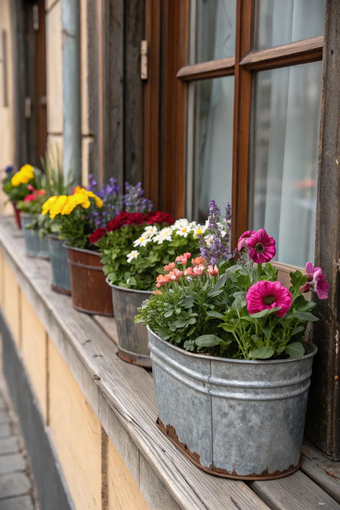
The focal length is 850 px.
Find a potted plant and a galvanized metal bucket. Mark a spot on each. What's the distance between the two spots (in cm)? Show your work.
Potted plant: at (234, 357), depth: about 153.5 cm
Galvanized metal bucket: at (233, 410), depth: about 149.3 cm
Difference in the image plane: about 8.9 cm
Depth difference = 153.5 - 149.3 = 4.2 cm
Straight-line distance = sqrt(difference in the image plane^2 + depth difference^2) = sqrt(8.9^2 + 4.2^2) = 9.8 cm
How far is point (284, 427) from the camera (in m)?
1.501
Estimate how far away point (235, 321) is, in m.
1.509
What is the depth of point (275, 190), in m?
1.943
